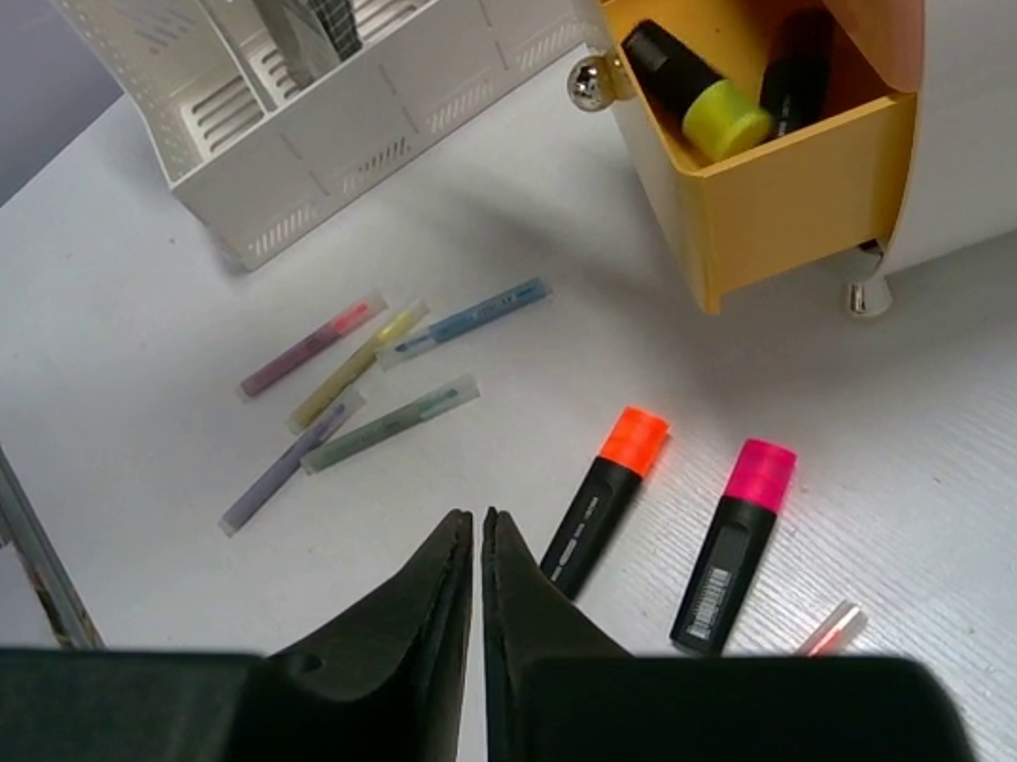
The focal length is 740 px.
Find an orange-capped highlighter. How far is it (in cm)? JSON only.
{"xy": [630, 452], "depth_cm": 37.9}
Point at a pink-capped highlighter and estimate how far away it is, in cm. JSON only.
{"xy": [740, 534], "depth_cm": 34.3}
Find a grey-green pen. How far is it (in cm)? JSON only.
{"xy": [454, 396], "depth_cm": 44.5}
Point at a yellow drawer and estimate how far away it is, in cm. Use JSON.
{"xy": [815, 193], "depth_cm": 25.7}
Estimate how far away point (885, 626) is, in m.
0.319
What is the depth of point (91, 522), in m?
0.507
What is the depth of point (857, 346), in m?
0.378
